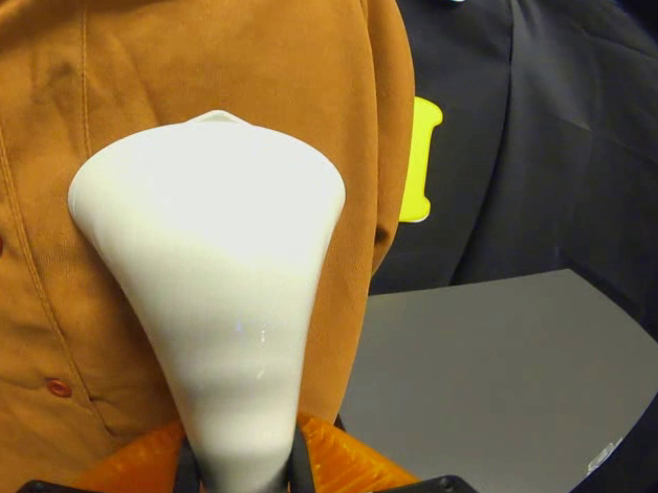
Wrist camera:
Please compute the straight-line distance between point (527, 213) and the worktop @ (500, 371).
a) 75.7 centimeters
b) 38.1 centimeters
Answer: a)
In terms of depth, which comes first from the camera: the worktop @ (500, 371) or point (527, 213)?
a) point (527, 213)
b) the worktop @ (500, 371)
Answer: b)
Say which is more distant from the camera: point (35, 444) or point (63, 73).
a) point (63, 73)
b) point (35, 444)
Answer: b)
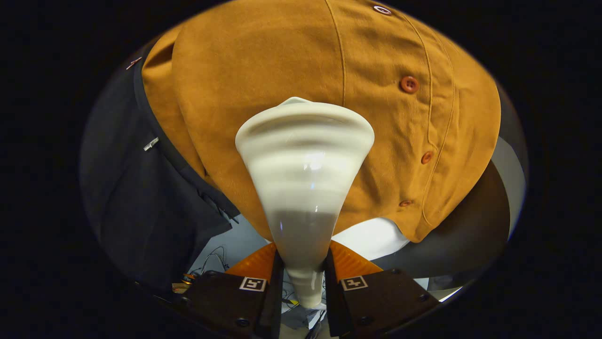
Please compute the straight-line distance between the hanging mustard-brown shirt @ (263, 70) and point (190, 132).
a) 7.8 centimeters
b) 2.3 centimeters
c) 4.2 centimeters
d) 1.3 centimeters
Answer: a)
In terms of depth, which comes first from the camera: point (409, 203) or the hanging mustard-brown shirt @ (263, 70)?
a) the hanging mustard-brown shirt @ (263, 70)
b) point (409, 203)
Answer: a)
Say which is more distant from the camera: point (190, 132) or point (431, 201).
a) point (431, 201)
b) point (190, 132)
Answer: a)
